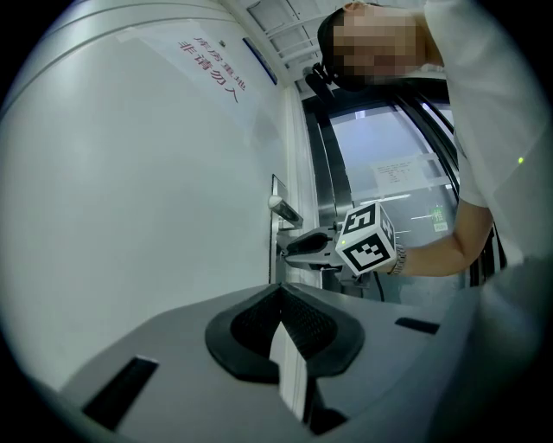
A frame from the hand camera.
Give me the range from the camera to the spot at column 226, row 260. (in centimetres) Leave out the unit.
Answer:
17.0
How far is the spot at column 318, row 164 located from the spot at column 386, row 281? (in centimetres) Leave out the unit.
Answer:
77.3
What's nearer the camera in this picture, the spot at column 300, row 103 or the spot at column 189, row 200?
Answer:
spot at column 189, row 200
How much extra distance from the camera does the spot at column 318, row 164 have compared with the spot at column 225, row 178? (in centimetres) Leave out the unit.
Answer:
58.1
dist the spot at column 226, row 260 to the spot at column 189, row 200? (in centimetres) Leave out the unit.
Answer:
9.3
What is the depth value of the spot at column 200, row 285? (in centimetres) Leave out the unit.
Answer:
13.0
